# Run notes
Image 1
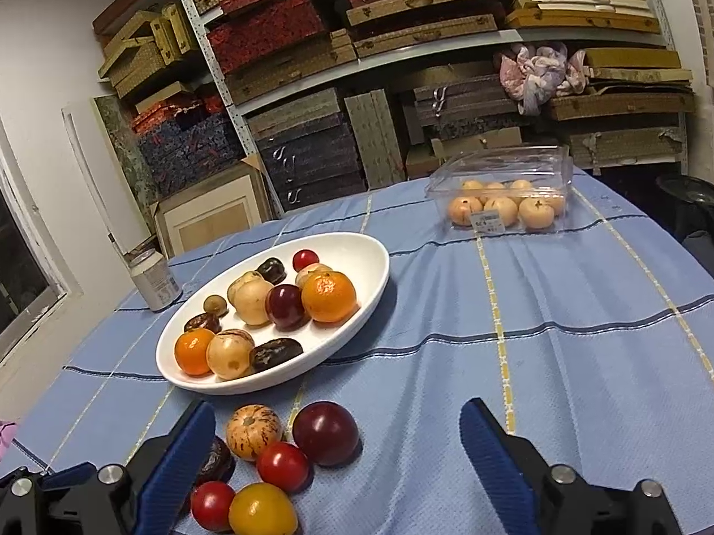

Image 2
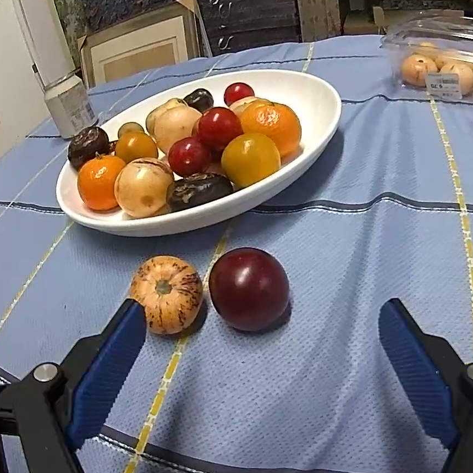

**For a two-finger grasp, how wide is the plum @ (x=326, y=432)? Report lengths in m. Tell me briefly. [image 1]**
Around 0.04 m, I'd say.

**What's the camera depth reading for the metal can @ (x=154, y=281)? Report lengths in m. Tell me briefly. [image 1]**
Looks like 0.50 m.

